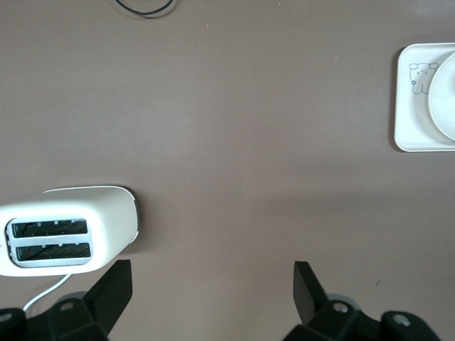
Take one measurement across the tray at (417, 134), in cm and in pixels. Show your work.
True span ≈ 22.2 cm
Edges: (424, 44), (424, 150)
Apparent span = 150 - 44 = 106 px
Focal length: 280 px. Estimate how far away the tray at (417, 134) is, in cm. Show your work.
Depth = focal length · true span / apparent span = 280 · 22.2 / 106 = 58.6 cm
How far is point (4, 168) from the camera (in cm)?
61.1
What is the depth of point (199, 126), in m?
0.596
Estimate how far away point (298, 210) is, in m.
0.614
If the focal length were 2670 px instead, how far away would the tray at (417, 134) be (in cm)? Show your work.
Depth = focal length · true span / apparent span = 2670 · 22.2 / 106 = 559.2 cm
